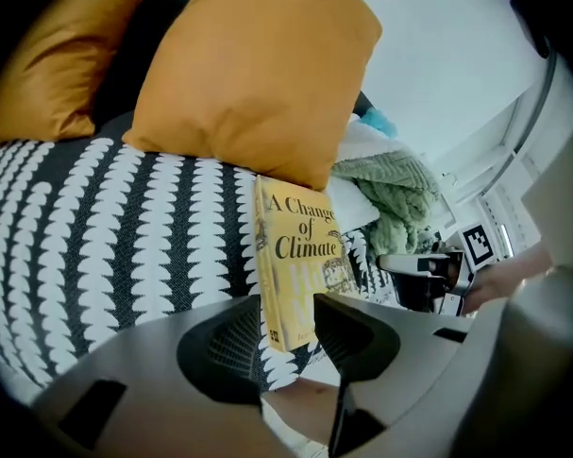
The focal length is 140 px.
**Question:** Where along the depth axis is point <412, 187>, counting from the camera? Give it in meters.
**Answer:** 0.254 meters.

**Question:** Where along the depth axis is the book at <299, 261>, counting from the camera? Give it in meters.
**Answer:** 0.188 meters.

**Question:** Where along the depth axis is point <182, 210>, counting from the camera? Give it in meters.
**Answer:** 0.159 meters.

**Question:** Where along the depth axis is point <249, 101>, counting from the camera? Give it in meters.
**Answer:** 0.140 meters.

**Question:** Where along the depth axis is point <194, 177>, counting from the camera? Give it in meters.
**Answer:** 0.186 meters.

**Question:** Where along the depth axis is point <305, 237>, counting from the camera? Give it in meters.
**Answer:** 0.207 meters.

